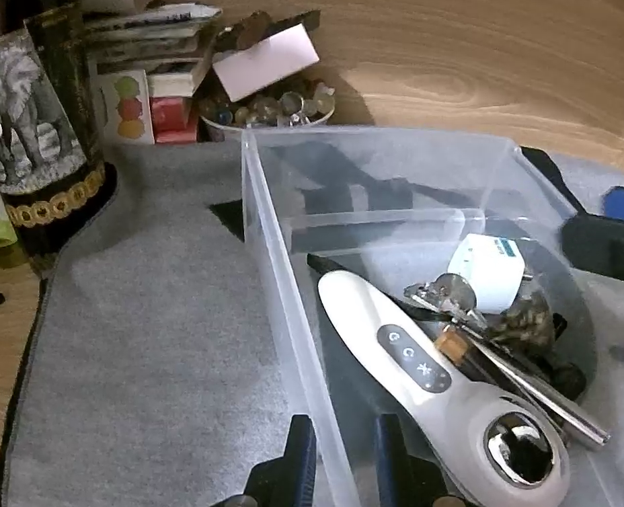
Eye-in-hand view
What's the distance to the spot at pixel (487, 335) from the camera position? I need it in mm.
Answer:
around 188 mm
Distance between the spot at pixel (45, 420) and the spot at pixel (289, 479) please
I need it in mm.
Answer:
around 147 mm
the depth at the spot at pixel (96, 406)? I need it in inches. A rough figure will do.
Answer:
around 6 in
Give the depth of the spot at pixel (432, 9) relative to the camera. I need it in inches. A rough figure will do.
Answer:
around 13 in
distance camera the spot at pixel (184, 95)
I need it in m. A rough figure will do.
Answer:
around 0.26 m
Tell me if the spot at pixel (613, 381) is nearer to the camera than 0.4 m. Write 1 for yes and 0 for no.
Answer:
1
